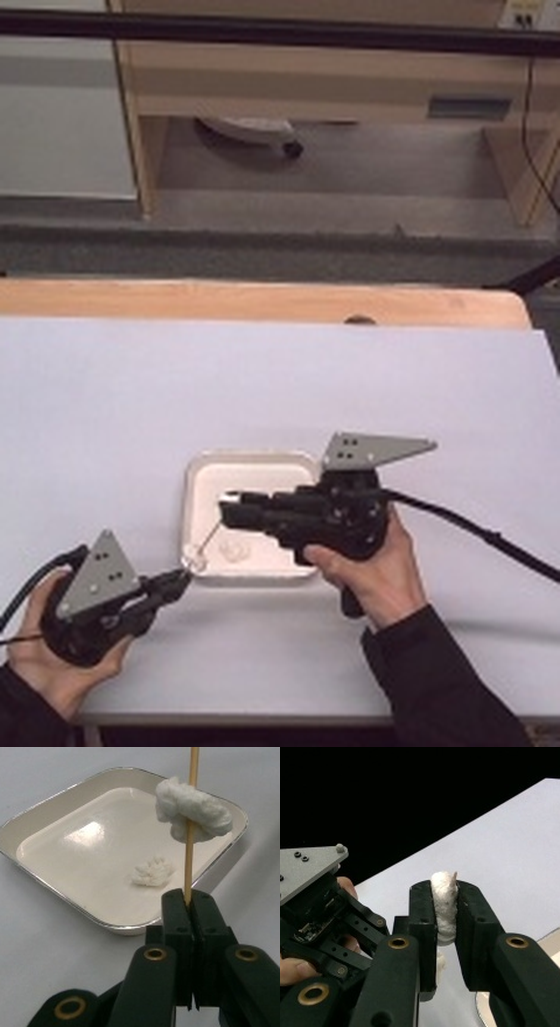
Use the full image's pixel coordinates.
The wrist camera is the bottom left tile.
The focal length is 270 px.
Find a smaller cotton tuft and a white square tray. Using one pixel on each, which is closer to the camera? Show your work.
Smaller cotton tuft: pixel (153, 871), depth ≈ 18.6 cm
White square tray: pixel (44, 805), depth ≈ 22.1 cm
Compare the depths: 18.6 < 22.1
Answer: smaller cotton tuft
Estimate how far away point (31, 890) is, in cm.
18.5
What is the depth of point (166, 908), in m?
0.091
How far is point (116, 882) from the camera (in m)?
0.187
